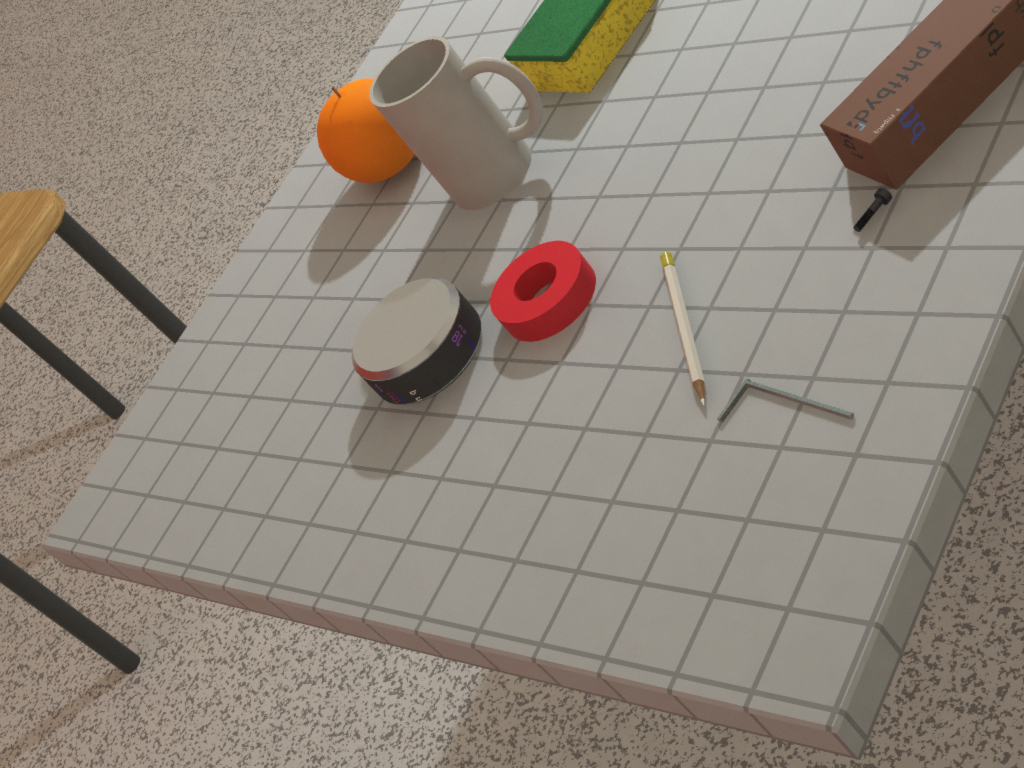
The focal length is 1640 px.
(1) Between the pencil at pixel 683,325 and the can at pixel 416,341, what's the distance?
Solution: 18.4 centimeters
(2) Straight-line distance, the surface at 67,186 to the mug at pixel 457,120?
Solution: 221.9 centimeters
(3) Distance between the surface at 645,120 and the surface at 728,405 please
Solution: 29.3 centimeters
(4) Estimate how far from the lens the surface at 645,120 is.
Solution: 111.7 centimeters
(5) What is the distance between the camera and the pencil at pixel 683,325?
Solution: 95.3 centimeters
